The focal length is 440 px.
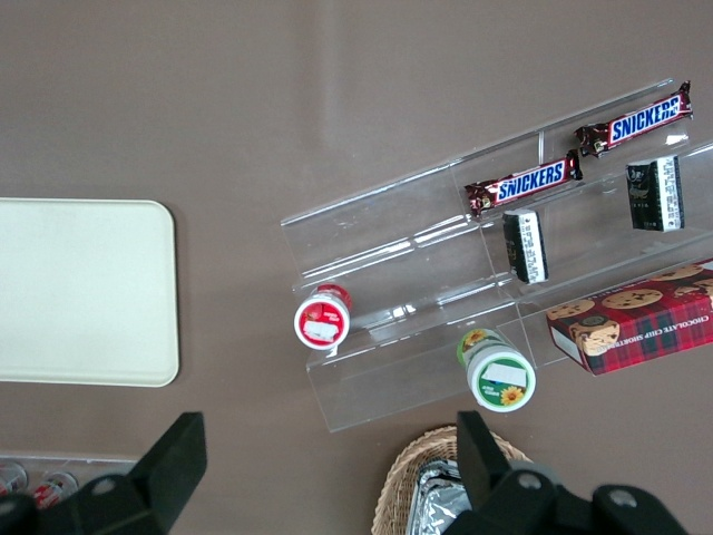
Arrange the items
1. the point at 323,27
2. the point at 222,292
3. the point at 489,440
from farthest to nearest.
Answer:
the point at 222,292, the point at 323,27, the point at 489,440

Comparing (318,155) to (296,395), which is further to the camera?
(296,395)

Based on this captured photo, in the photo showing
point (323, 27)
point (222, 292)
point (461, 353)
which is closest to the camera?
point (461, 353)

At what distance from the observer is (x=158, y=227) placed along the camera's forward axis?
58.5 cm

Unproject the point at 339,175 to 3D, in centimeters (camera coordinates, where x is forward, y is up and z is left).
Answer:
(55.9, 11.2, 3.0)

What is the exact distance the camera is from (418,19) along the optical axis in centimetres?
52.7

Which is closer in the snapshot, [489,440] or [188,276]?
[489,440]

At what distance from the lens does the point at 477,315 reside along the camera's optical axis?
1.639 ft

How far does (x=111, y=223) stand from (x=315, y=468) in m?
0.43

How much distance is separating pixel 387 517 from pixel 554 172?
465mm

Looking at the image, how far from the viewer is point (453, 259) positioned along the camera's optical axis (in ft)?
1.85

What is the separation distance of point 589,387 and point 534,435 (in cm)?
9.6

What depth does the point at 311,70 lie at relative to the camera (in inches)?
21.41

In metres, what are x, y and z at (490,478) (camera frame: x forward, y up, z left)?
(0.107, -0.052, -0.031)

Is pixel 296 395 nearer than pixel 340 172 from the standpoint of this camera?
No

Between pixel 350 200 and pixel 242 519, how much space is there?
48.0 cm

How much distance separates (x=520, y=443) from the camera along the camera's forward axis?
59.7 cm

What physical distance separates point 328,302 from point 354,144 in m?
0.23

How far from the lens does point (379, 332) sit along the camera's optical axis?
1.848 feet

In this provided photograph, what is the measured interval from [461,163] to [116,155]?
1.459 ft

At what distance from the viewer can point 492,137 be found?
54.0cm

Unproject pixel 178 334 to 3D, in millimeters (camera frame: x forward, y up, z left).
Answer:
(603, -96, 251)

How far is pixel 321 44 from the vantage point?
1.765ft
